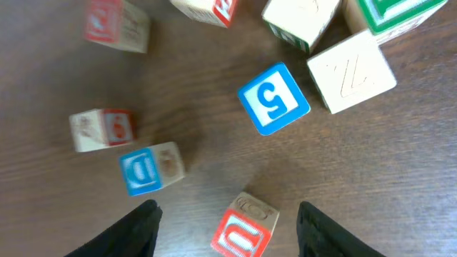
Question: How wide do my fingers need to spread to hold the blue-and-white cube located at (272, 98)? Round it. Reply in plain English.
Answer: The blue-and-white cube located at (272, 98) is roughly 3 cm across.

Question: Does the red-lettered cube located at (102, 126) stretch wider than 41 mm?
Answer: No

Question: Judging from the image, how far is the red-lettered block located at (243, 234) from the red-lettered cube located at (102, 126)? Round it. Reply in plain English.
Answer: The Euclidean distance from the red-lettered block located at (243, 234) to the red-lettered cube located at (102, 126) measures 13 cm.

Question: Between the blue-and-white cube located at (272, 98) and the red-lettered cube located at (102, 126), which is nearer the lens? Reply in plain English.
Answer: When the red-lettered cube located at (102, 126) and the blue-and-white cube located at (272, 98) are compared by distance to the camera, the closer is the blue-and-white cube.

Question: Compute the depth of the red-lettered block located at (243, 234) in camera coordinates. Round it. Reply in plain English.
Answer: The red-lettered block located at (243, 234) appears at a camera distance of 14 cm.

